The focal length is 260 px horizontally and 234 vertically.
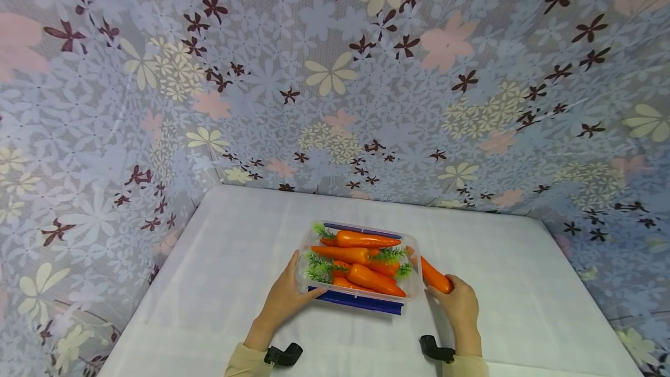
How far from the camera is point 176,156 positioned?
579 millimetres

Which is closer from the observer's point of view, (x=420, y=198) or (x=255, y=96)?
(x=255, y=96)

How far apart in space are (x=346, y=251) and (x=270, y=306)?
200 millimetres

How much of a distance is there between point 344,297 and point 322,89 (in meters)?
0.445

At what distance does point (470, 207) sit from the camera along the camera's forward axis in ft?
2.672

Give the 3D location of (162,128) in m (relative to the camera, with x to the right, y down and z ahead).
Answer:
(-0.343, -0.133, 0.512)

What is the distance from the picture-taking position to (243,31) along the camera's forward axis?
42.2 cm

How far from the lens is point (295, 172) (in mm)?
726

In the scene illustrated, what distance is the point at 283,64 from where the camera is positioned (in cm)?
45.6

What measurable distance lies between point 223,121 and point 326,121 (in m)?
0.237

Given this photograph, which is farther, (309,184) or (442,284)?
(309,184)

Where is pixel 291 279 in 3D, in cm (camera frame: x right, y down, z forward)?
(-8.6, 19.8, 51.5)

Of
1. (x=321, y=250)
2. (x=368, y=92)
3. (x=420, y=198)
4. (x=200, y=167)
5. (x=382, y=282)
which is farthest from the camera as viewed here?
(x=420, y=198)

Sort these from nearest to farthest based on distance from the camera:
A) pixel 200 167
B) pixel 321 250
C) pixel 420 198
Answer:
pixel 321 250 < pixel 200 167 < pixel 420 198

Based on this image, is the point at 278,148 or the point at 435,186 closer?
the point at 278,148

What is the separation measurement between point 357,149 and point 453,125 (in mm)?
209

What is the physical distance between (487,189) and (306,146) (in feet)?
1.612

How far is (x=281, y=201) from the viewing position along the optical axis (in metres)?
0.773

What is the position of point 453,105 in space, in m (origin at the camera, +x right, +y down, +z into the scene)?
(0.225, -0.176, 0.513)

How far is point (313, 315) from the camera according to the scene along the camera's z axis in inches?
21.54

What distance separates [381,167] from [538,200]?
0.471 metres

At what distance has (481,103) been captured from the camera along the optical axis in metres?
0.524

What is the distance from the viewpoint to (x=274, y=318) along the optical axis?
465mm
